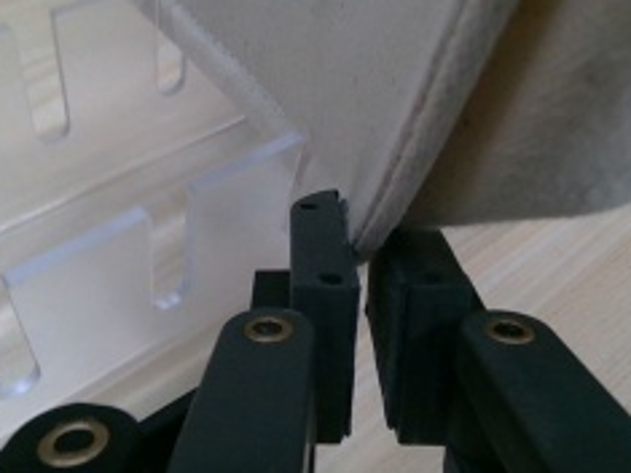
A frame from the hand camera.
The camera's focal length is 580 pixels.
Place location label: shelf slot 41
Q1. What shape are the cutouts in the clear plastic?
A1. They are long, narrow slots with rounded ends.

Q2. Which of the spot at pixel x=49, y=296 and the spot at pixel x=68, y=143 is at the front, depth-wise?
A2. spot at pixel x=49, y=296

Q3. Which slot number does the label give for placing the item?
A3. Slot 41

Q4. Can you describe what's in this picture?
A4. A two-jawed gripper is at the edge of some fabric, next to a see-through plastic piece with slots, above a light wood-look surface.

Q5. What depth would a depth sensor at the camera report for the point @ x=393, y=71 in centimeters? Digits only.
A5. 9.3

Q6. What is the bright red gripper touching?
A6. The gripper is black, not bright red, and it is touching the edge of some grey fabric.

